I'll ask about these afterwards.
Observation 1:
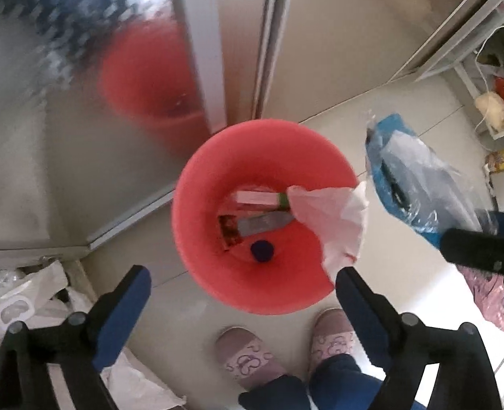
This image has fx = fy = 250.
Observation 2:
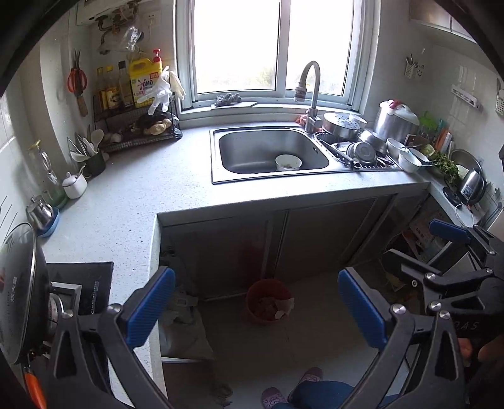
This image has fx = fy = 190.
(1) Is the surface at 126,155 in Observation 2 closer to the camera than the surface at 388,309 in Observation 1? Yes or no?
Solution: no
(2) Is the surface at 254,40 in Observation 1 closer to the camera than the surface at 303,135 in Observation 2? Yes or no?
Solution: yes
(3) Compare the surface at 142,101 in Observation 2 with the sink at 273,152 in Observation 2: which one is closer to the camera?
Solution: the surface at 142,101 in Observation 2
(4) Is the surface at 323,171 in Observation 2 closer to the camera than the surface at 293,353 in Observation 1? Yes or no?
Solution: no
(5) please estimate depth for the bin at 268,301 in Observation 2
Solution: 90.1 cm
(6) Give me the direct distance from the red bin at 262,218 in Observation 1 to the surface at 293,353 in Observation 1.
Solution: 30.0 cm
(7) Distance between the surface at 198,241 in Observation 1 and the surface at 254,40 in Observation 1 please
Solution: 22.7 cm
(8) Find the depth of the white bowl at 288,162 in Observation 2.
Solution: 87.0 cm
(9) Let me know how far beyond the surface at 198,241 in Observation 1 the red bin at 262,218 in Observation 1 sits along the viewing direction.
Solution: 14.7 cm
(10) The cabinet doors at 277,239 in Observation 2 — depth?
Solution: 64.8 cm
